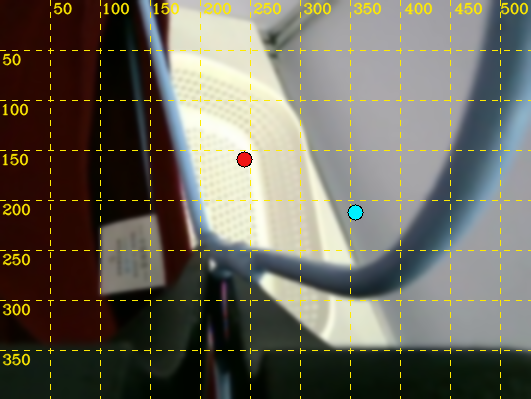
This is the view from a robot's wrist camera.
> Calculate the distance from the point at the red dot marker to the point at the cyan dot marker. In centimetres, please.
I get 25.4 centimetres.
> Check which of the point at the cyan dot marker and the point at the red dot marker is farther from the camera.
The point at the cyan dot marker.
